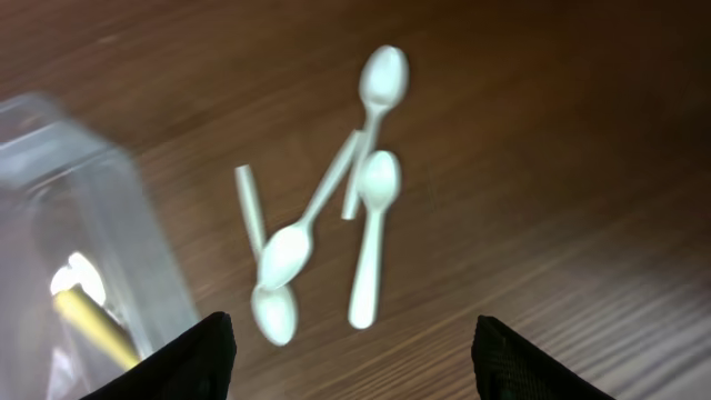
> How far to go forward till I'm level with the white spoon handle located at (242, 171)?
Roughly 10 in.
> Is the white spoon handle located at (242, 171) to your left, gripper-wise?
yes
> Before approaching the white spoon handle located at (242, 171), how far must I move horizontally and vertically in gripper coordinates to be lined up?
Left 4 in, down 2 in.
